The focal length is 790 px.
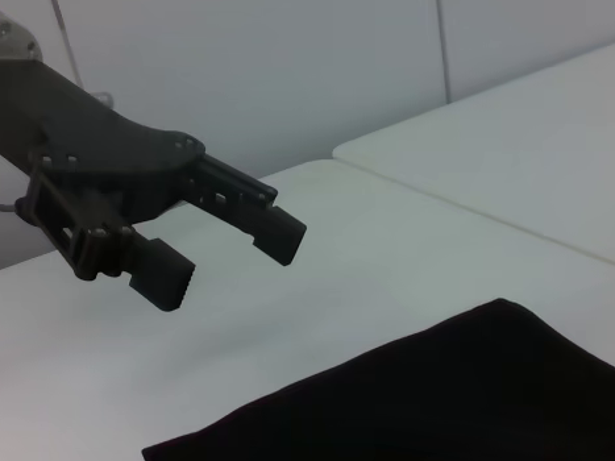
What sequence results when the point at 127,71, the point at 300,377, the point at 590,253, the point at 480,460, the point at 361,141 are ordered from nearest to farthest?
the point at 480,460
the point at 300,377
the point at 590,253
the point at 127,71
the point at 361,141

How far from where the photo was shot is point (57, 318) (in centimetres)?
58.8

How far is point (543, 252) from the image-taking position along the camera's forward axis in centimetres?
54.5

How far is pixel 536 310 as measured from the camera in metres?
0.481

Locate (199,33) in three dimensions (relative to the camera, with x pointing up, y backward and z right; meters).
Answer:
(0.189, -0.761, -0.103)

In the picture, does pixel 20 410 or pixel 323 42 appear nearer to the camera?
pixel 20 410

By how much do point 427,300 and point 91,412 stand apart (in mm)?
216

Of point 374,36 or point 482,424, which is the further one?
point 374,36

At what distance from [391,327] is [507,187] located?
0.219m

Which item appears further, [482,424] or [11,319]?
[11,319]

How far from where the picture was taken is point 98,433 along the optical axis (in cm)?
44.6

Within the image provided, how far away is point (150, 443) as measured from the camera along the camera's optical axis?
430 mm

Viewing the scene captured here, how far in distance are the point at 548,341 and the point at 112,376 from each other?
261mm

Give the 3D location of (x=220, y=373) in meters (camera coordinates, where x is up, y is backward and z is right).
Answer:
(-0.086, -0.479, -0.052)

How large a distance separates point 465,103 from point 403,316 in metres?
0.451

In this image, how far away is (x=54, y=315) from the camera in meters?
0.591

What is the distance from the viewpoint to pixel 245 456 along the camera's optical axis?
1.322 feet

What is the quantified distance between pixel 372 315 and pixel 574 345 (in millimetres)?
125

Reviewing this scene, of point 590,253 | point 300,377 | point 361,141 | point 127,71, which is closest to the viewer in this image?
point 300,377

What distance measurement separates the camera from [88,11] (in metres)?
0.708

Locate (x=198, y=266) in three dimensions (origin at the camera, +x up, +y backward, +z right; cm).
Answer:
(-2.8, -62.5, -8.6)

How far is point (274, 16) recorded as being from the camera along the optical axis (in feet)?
2.596

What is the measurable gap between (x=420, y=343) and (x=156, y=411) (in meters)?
0.157
